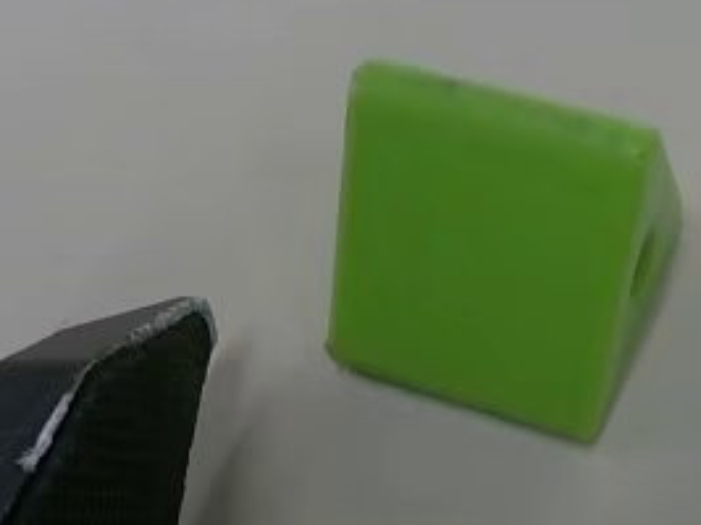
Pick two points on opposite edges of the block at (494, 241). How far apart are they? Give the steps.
True size ≈ 3.0 cm
Opposite edges: (456, 399), (530, 98)
Size in the image = √((530 − 456)² + (399 − 98)²) = 310 px
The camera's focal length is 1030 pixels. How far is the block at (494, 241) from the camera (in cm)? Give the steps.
Depth = focal length × true size / size in the image = 1030 × 3.0 / 310 = 10.0 cm
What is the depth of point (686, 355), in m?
0.107
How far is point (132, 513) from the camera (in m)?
0.081
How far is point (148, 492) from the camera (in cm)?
8.6
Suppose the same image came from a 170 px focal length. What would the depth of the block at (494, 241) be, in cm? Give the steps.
Depth = focal length × true size / size in the image = 170 × 3.0 / 310 = 1.6 cm
